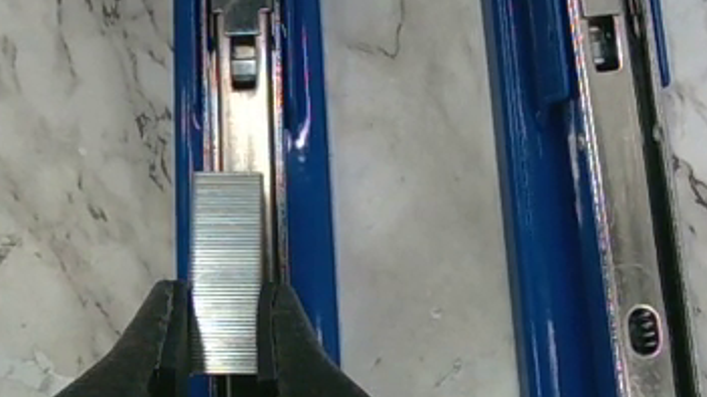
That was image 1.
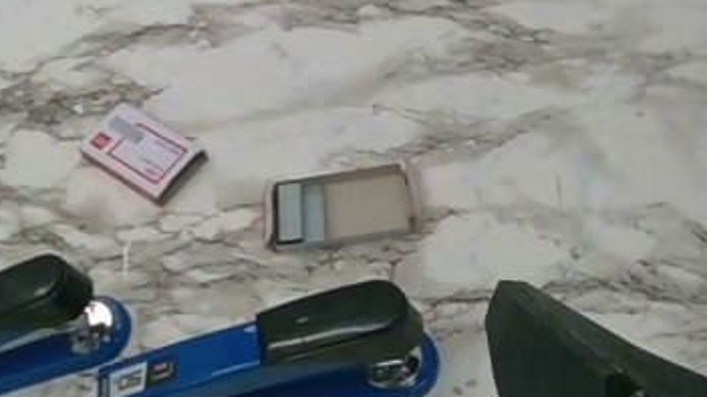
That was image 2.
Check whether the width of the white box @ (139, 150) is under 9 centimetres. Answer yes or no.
Yes
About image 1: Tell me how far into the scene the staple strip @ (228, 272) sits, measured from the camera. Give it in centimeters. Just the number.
14.8
